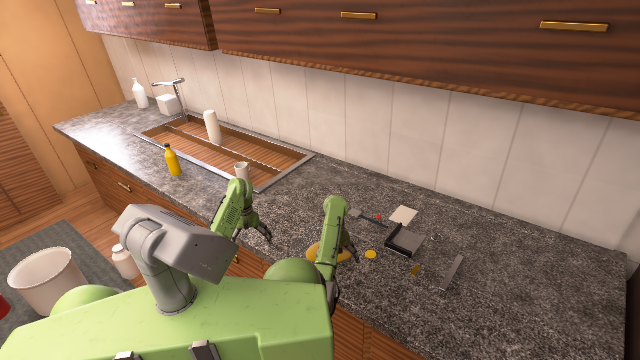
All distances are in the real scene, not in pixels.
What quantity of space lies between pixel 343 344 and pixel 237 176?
1187mm

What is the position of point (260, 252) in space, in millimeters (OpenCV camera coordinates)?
(-281, 343, 1574)

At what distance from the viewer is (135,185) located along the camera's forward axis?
252.5 cm

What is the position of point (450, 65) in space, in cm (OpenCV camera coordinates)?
(46.4, -40.7, 118.3)

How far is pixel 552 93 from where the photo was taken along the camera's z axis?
1036mm

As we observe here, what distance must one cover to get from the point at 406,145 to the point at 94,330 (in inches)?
63.80

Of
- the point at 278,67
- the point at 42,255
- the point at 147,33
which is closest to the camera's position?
the point at 278,67

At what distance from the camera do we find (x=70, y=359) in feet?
1.624

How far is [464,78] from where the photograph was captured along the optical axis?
117.5 cm

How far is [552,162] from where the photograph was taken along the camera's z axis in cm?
143.6

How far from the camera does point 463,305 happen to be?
1268 millimetres

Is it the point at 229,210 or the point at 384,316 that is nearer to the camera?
the point at 229,210

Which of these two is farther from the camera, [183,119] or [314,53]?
[183,119]

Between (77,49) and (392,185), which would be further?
(77,49)

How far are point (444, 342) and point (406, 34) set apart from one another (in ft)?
3.630

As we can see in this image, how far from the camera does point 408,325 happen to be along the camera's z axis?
3.977 feet

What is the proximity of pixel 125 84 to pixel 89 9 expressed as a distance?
3.845ft

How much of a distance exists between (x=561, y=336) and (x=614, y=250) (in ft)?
1.938

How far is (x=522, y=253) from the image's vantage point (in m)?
1.465

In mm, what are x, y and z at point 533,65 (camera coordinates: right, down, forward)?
(662, -355, 1032)

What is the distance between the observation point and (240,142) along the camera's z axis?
2.646 meters

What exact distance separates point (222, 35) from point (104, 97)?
2.712 m

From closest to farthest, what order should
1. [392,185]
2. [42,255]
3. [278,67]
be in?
[392,185] → [278,67] → [42,255]
